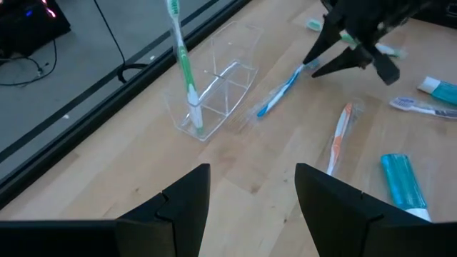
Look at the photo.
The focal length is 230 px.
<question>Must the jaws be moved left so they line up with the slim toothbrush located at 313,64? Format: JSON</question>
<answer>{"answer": false}</answer>
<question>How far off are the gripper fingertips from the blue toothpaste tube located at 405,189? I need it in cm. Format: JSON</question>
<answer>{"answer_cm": 25.5}</answer>
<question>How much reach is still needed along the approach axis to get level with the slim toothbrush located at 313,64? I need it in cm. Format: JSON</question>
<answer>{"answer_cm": 34.4}</answer>
